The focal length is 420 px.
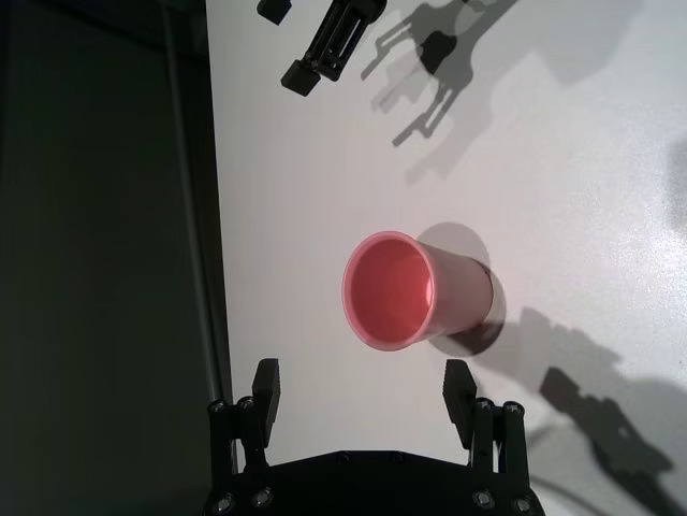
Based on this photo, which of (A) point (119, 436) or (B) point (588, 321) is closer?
(B) point (588, 321)

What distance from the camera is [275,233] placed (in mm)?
463

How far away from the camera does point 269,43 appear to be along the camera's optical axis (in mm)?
508

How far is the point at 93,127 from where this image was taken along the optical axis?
1032 millimetres

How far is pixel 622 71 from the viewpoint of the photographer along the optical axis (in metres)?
0.234

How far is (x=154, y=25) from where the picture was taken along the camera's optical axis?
4.323ft

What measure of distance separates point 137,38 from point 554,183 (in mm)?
1374

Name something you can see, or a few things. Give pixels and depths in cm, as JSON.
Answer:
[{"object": "cup", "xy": [413, 291], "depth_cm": 29.9}]

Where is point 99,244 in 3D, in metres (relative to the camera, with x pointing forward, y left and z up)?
(0.920, 0.530, 0.028)

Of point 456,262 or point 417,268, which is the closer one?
point 456,262

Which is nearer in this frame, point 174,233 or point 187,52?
point 174,233

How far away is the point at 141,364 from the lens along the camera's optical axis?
2.853ft

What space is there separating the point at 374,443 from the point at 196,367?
71.3 centimetres

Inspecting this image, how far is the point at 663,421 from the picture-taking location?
208mm

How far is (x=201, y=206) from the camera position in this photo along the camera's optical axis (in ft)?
3.097

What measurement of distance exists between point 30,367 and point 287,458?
23.47 inches

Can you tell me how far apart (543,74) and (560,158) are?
58mm

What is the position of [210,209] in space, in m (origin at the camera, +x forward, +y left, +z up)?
(0.981, 0.301, 0.112)
